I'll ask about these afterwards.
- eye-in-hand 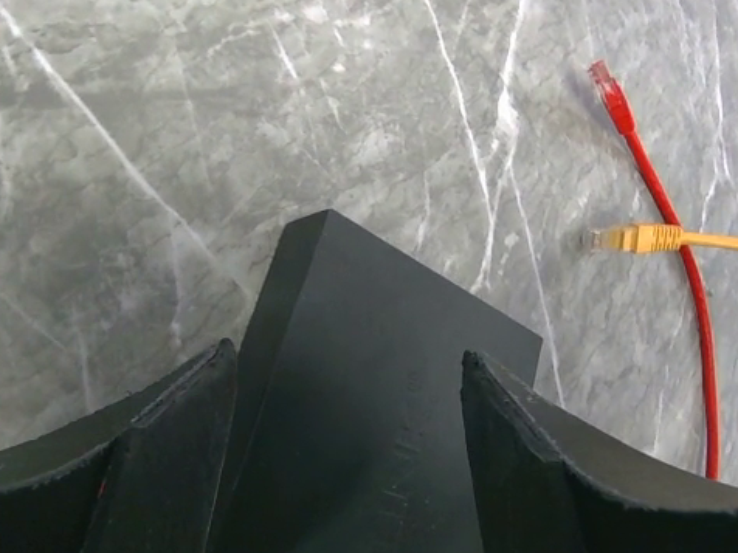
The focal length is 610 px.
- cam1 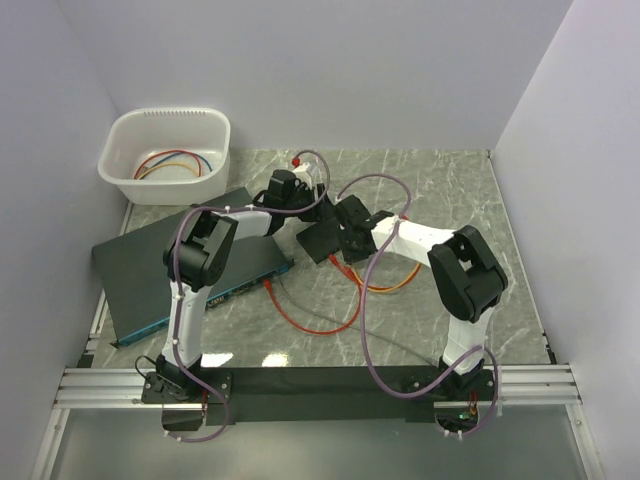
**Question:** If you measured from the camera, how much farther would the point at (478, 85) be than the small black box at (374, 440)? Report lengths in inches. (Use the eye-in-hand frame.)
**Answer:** 3.2

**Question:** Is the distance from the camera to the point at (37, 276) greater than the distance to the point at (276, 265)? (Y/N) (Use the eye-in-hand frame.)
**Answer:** N

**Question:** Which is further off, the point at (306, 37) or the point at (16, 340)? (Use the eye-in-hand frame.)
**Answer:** point at (306, 37)

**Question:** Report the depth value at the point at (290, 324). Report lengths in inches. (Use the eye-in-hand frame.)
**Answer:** 6.2

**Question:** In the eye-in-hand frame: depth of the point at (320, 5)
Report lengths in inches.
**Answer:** 8.1

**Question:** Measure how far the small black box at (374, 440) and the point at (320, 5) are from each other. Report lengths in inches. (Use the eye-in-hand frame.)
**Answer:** 5.7

